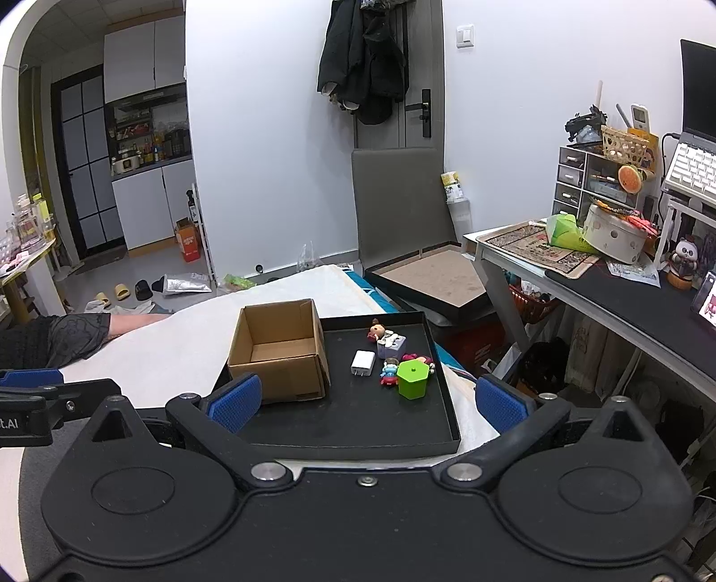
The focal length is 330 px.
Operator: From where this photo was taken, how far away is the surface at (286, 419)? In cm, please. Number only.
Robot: 54.2
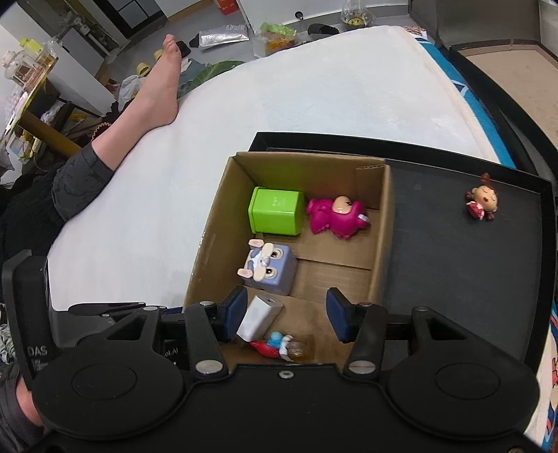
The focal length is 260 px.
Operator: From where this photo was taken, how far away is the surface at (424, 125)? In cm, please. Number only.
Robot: 31.0
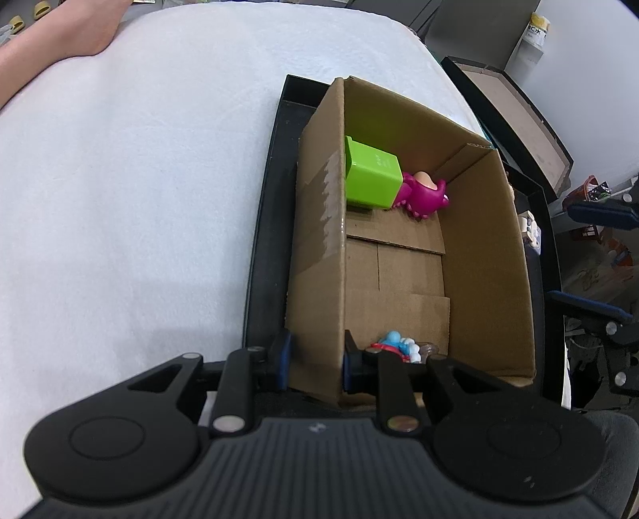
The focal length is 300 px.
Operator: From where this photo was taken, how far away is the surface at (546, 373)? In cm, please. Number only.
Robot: 31.7
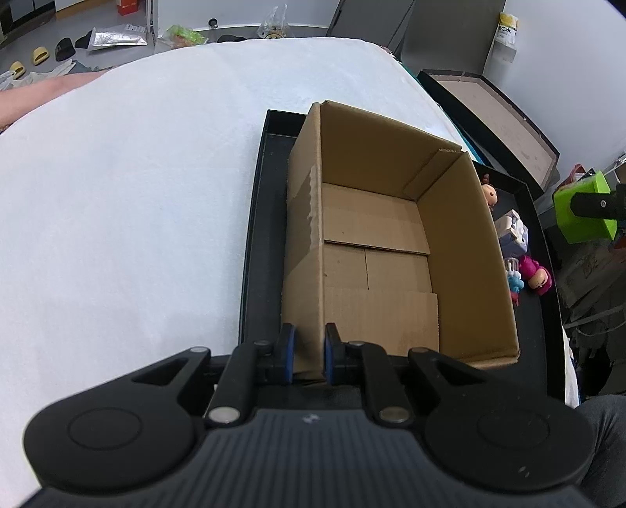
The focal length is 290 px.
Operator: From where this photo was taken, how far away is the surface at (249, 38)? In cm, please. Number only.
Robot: 110.0
